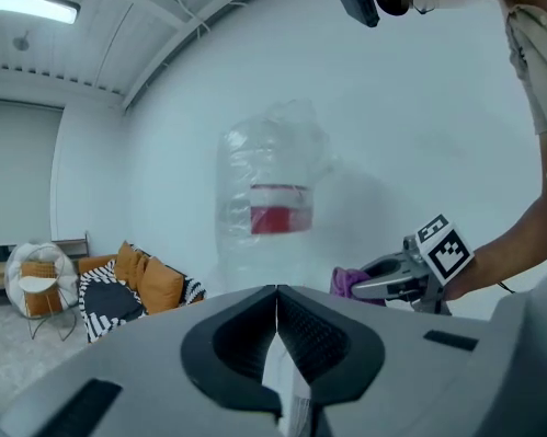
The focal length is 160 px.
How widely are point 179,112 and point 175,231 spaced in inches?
37.14

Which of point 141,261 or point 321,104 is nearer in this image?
point 321,104

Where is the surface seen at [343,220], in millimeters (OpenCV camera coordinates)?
(253, 11, 569)

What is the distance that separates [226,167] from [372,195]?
477 mm

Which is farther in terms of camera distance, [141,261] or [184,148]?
[141,261]

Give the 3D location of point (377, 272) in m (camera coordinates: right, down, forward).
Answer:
(0.200, 0.107, 0.284)

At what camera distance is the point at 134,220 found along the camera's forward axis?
156.4 centimetres

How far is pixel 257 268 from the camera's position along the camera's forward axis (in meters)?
0.351

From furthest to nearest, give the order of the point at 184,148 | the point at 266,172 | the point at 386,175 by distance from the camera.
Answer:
the point at 184,148
the point at 386,175
the point at 266,172

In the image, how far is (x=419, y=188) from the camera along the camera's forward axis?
0.431 metres

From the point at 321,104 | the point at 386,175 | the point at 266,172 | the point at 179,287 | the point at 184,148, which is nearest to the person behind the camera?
the point at 266,172

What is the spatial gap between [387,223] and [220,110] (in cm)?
101.3

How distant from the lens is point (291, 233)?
35.8 cm

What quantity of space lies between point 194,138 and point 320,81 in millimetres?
837

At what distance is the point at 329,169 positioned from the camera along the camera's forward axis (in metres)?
0.574

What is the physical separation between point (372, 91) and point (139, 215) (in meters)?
2.101

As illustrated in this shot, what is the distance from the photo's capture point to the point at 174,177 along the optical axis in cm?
108.1

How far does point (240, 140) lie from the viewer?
0.361 m

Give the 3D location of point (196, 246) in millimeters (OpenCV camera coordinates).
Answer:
(-482, 186, 987)

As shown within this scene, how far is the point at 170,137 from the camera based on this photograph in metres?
1.113

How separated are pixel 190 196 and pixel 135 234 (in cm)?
122.8

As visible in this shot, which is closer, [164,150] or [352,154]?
[352,154]

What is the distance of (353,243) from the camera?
560 mm
